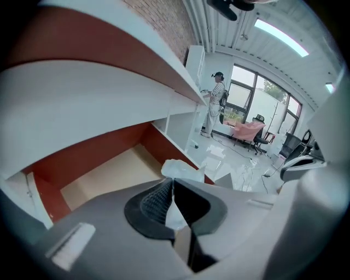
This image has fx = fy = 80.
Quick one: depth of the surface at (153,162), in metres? It's roughly 0.277 metres from the lens.
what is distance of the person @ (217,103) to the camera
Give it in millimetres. Roughly 1789 millimetres from the viewpoint.
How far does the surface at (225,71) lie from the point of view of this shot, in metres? I'd say 1.938 metres.
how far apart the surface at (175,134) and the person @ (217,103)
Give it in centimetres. That's roughly 163.7 centimetres.
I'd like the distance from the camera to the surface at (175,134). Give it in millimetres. I'd estimate 825 millimetres.
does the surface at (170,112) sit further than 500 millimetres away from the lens nope
